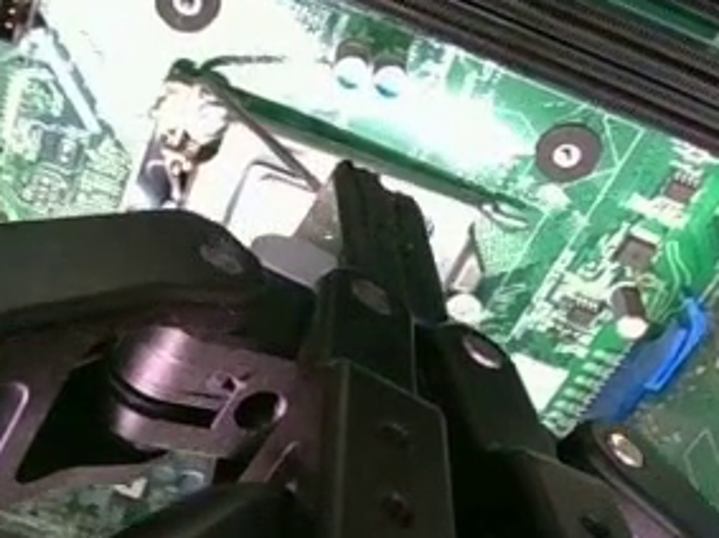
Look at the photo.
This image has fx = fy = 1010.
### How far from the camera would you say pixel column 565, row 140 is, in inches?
~7.5 in

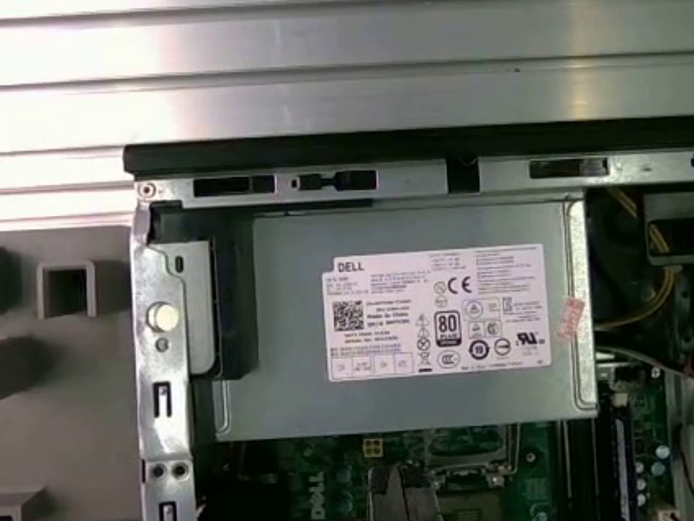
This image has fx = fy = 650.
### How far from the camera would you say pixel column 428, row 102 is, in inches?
~15.1 in

